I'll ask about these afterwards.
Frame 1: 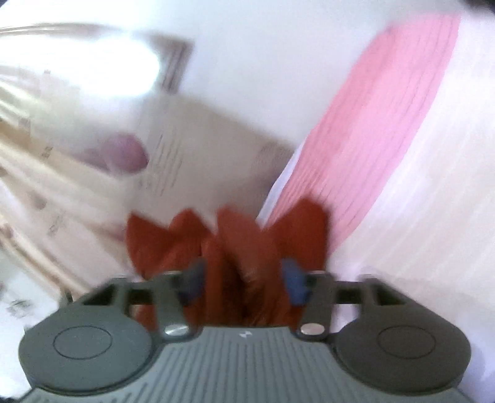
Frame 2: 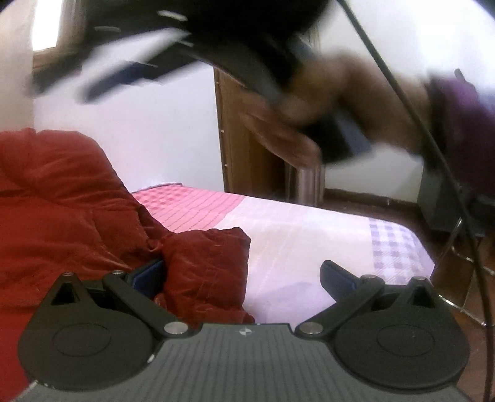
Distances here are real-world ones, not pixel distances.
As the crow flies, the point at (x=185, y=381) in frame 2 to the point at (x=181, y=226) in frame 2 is 34.4 centimetres.
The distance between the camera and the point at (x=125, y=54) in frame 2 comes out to 42.8 centimetres.
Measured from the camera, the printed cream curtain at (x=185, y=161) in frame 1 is 44.2 centimetres away.
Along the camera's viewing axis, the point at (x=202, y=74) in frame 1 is 35.8 centimetres out.
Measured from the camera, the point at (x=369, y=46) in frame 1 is 27.6 centimetres away.
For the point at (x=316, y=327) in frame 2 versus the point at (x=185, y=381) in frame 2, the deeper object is the point at (x=316, y=327) in frame 2.
